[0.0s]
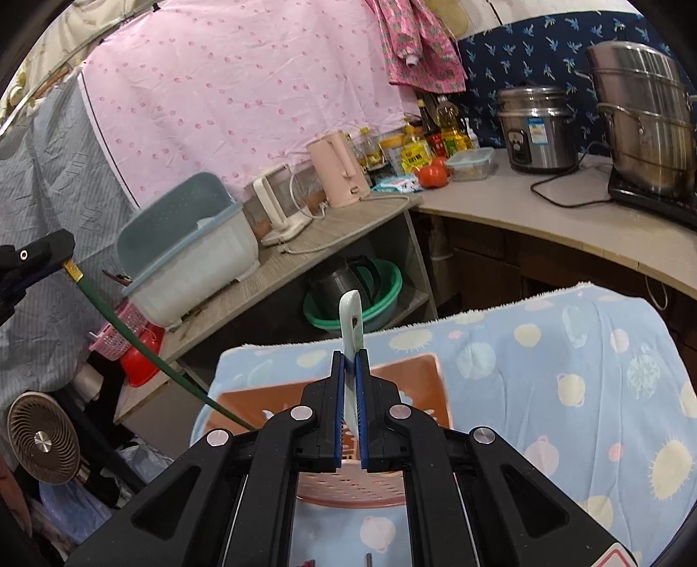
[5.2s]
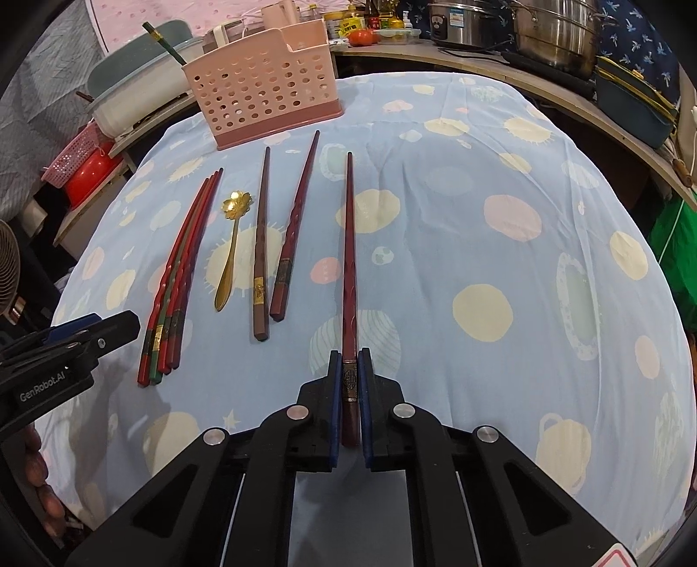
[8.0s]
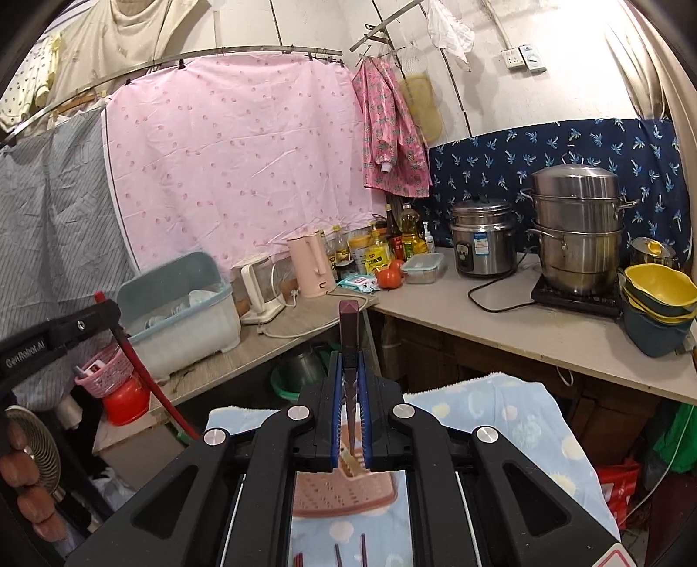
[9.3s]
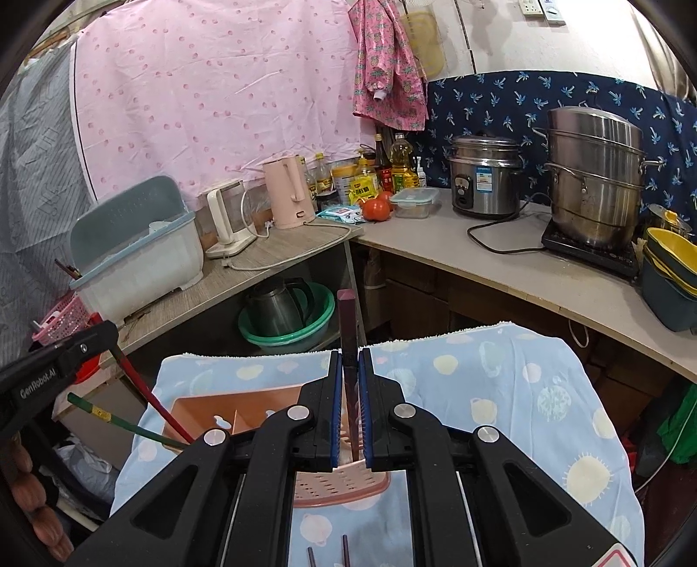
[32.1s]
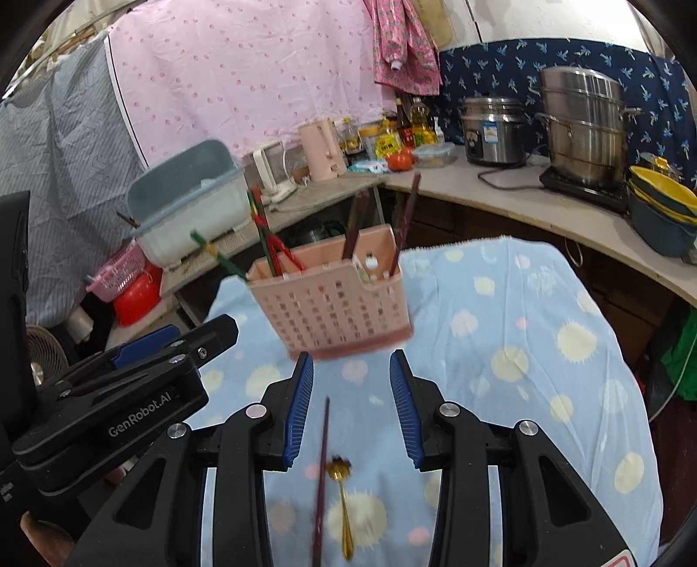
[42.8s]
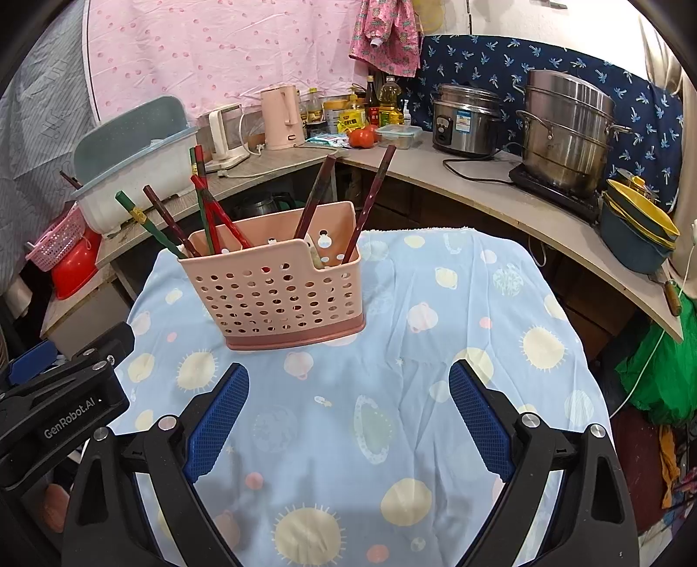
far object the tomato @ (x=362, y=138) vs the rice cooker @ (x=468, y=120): The tomato
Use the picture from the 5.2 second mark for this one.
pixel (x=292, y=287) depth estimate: 15.9 centimetres
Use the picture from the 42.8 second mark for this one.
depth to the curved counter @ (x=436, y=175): 65.9 centimetres
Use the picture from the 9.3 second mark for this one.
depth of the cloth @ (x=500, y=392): 29.0 centimetres
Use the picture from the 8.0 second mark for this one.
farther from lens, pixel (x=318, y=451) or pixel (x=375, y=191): Pixel (x=375, y=191)
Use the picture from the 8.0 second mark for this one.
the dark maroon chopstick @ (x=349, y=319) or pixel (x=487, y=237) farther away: Pixel (x=487, y=237)
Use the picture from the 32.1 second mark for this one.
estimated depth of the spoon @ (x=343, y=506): 21.1 centimetres
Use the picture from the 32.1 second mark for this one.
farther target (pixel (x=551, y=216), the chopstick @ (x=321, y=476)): Pixel (x=551, y=216)
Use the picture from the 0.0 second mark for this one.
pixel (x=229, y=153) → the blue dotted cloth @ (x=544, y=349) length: 93.5 centimetres
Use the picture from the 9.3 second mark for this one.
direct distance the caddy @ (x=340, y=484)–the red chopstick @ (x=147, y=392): 18.1 centimetres
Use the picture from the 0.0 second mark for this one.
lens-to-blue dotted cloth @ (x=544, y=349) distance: 24.2 centimetres
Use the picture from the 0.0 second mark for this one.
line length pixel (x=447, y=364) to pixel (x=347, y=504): 19.1 centimetres
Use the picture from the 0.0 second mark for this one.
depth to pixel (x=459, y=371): 28.0 centimetres
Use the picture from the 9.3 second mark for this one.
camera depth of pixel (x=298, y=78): 81.1 centimetres
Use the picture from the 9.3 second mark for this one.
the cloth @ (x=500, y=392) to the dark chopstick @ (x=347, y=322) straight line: 28.8 centimetres
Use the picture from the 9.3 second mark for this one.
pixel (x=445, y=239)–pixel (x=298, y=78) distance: 85.9 centimetres
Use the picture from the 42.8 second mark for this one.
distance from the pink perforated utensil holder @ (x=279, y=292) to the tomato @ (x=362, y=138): 80.7 centimetres
